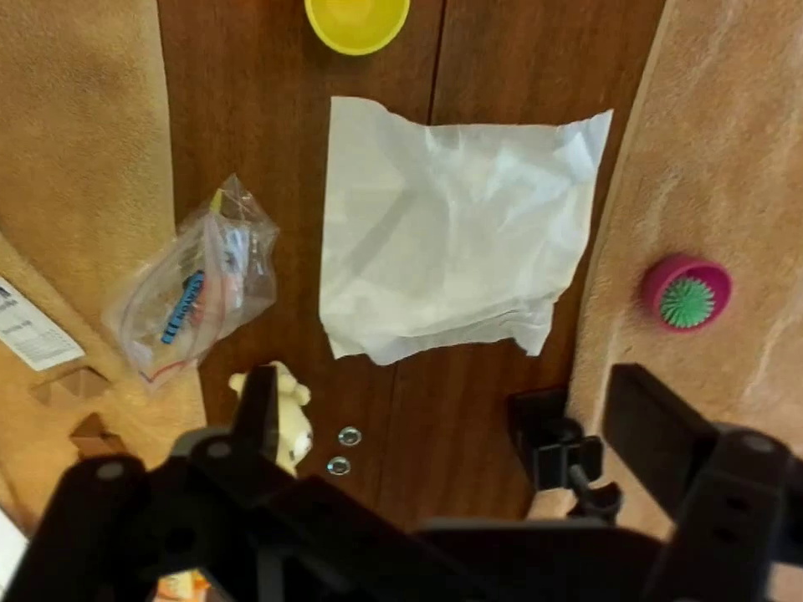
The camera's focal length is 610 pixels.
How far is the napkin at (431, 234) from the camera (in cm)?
45.0
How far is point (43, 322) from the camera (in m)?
0.449
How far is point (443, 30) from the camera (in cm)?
39.3
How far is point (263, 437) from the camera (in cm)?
12.6
